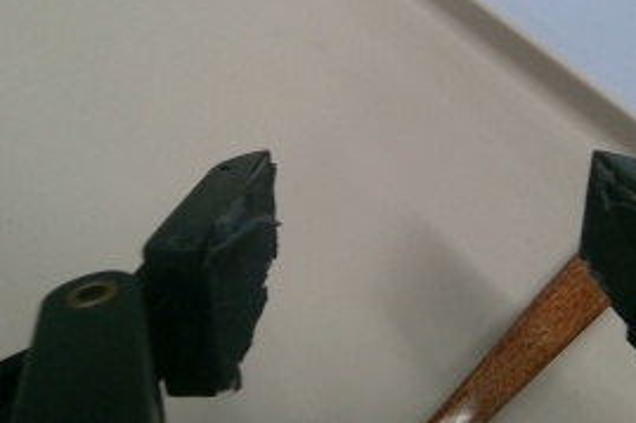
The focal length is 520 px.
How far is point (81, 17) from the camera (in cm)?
18.7
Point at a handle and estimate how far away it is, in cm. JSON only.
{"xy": [514, 355], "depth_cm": 13.1}
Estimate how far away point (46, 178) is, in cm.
15.5
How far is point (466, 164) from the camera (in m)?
0.160
